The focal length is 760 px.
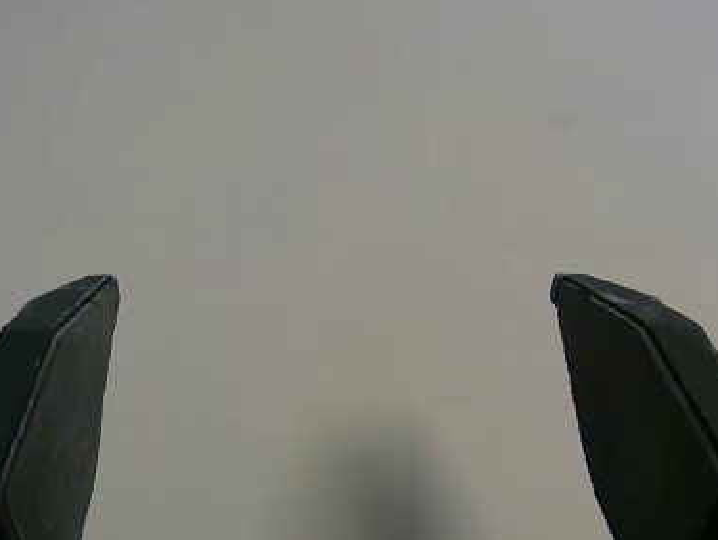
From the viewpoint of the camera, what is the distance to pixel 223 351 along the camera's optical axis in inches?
7.63

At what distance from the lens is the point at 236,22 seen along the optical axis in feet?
1.165

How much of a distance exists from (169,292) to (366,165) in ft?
0.283

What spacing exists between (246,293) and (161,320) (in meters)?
0.025

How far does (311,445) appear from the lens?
0.567ft

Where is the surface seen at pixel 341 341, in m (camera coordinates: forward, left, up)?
(0.198, 0.005, -0.019)

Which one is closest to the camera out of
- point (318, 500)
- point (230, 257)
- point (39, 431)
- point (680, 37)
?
point (39, 431)

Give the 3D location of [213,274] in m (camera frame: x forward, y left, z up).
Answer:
(0.217, 0.043, -0.001)

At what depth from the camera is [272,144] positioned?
272 millimetres

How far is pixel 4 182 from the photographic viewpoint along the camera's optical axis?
25.2cm

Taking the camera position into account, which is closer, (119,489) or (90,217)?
(119,489)

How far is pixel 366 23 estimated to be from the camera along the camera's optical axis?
1.160ft

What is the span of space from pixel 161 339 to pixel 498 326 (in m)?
0.089

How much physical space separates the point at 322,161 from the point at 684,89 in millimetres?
147

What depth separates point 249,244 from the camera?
227mm

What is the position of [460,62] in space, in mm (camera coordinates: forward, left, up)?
(323, -42, 88)

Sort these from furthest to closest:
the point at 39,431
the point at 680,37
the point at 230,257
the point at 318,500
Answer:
the point at 680,37 → the point at 230,257 → the point at 318,500 → the point at 39,431

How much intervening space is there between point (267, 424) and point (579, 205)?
0.412 feet

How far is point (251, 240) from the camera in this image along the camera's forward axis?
0.750ft

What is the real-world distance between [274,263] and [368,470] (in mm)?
75

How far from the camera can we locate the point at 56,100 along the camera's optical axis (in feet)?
0.973

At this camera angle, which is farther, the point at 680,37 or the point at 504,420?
the point at 680,37
